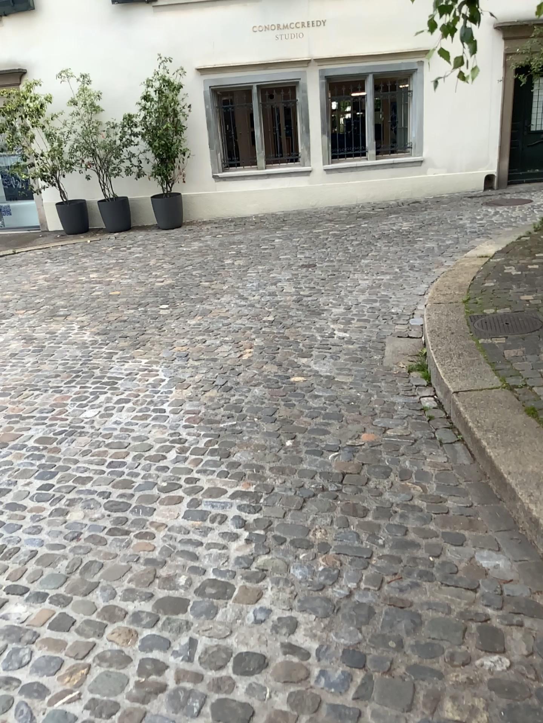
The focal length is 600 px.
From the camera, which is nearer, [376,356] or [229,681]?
[229,681]

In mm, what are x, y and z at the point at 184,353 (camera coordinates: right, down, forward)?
(-658, -4, 4578)

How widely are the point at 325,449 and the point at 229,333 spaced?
208 cm

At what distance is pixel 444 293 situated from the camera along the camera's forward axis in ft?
16.2

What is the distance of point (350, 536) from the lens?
2.36 metres

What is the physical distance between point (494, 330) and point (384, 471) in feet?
5.74

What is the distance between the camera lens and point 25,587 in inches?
88.7

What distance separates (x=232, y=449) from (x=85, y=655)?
1.34 metres

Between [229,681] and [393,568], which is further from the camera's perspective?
[393,568]

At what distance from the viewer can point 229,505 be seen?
263 cm

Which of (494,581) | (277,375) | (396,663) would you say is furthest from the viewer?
(277,375)

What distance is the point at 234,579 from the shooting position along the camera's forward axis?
2186 millimetres

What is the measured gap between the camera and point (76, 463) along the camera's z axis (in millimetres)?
3156

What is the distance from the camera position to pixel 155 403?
12.3 feet

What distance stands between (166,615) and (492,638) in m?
1.05

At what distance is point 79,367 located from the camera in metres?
4.49

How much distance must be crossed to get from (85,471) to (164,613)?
1.19m

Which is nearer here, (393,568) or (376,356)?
(393,568)

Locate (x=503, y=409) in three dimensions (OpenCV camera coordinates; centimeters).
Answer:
(117, 28, 301)

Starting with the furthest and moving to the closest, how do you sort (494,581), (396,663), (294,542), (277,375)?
1. (277,375)
2. (294,542)
3. (494,581)
4. (396,663)

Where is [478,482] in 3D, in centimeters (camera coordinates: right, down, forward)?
(91, 57, 264)

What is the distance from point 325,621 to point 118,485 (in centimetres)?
133

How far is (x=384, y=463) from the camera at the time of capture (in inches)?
113
